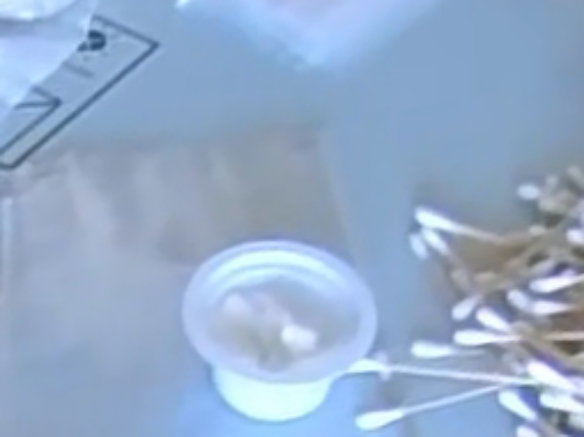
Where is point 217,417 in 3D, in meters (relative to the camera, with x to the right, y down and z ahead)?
(-0.022, 0.058, 0.439)

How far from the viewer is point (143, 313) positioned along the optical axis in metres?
0.457

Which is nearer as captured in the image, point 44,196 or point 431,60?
point 44,196

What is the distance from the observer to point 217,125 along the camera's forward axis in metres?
0.524

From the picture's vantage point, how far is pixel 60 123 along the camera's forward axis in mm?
527

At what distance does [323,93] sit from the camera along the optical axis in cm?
54.7

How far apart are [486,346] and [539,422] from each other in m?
0.029

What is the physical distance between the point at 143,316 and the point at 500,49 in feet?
0.624

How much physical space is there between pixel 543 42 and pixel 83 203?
19.1cm

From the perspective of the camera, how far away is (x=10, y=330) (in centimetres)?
44.8

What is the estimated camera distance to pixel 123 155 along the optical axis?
511mm

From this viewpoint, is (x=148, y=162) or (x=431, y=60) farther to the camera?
(x=431, y=60)

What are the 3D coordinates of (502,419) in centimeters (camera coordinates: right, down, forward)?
(6.1, 5.8, 43.9)

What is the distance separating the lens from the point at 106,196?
1.612ft

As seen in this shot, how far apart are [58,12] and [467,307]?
0.662ft

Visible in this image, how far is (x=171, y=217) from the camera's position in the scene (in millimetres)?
488

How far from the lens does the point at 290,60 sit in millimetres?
556

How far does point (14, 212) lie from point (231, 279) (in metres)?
0.085

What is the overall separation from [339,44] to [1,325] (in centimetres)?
18.7

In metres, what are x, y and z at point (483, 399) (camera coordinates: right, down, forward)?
(0.056, 0.053, 0.440)
